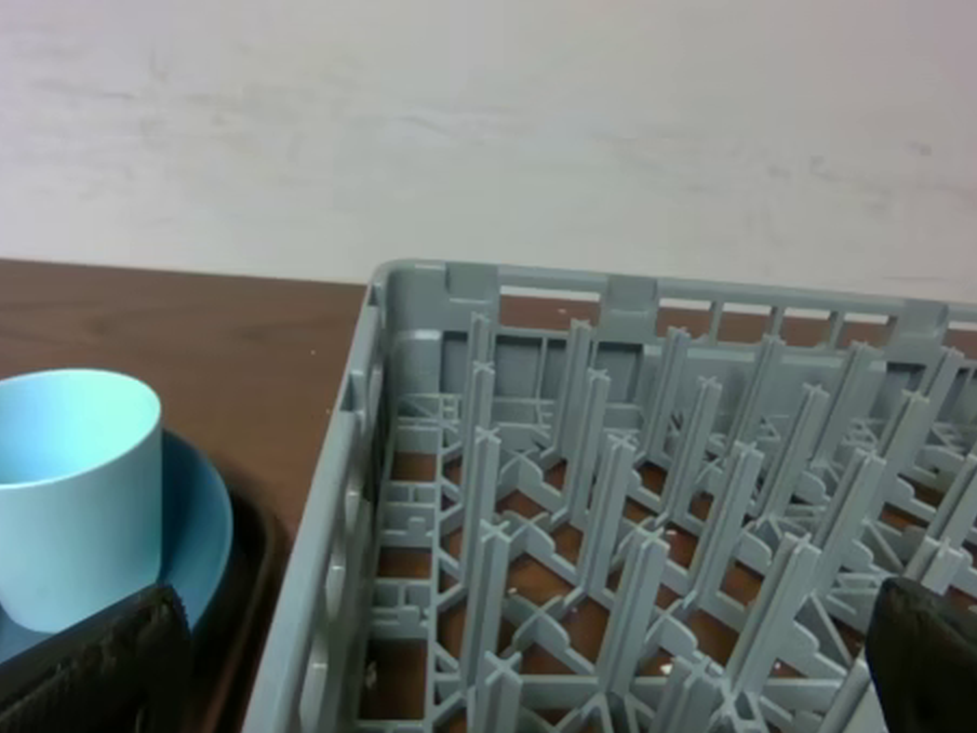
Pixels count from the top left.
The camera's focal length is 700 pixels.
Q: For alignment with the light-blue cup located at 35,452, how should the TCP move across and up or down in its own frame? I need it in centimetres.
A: 19.2 centimetres to the left and 6.8 centimetres down.
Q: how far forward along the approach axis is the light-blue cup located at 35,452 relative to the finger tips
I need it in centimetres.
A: 16.9 centimetres.
